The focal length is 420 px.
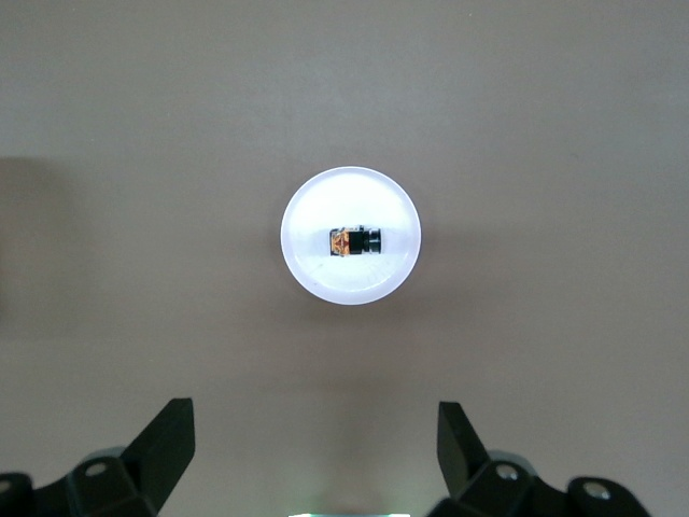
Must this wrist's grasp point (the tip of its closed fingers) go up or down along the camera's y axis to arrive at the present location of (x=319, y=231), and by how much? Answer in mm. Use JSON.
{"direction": "up", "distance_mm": 99}

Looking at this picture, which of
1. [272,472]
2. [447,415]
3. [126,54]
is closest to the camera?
[447,415]

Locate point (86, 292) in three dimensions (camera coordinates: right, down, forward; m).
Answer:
(-0.374, 0.046, 0.594)

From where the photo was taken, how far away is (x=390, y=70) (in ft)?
1.71

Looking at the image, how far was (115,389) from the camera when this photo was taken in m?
0.63

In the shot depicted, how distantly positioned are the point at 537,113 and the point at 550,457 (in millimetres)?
506

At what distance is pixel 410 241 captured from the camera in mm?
564

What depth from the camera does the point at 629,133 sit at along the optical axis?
1.748ft

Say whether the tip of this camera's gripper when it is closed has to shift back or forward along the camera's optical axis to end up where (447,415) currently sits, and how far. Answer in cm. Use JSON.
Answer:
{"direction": "back", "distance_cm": 2.8}

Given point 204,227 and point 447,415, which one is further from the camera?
point 204,227

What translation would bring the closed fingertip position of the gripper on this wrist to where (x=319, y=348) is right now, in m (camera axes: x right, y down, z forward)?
(-0.030, 0.068, 0.441)

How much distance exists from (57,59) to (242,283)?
0.37 metres

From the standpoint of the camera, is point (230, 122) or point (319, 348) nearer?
point (230, 122)

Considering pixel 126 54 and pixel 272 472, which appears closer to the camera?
pixel 126 54

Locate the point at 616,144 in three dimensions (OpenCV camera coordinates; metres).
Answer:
(0.350, -0.150, 0.536)

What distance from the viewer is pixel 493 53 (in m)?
0.52

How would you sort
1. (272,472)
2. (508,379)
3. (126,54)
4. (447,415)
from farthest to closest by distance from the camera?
(272,472) → (508,379) → (126,54) → (447,415)

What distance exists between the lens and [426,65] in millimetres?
519

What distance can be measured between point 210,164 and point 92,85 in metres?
0.18

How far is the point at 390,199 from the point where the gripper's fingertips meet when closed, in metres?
0.42

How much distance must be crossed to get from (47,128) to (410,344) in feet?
1.87

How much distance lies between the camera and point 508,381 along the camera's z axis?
60.8 cm

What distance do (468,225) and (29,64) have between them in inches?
23.82

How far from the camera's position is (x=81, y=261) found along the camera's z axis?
1.914ft

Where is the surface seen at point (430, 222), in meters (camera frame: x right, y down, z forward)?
(0.112, -0.051, 0.564)

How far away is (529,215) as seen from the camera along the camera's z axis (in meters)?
0.56

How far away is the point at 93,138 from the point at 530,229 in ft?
1.96
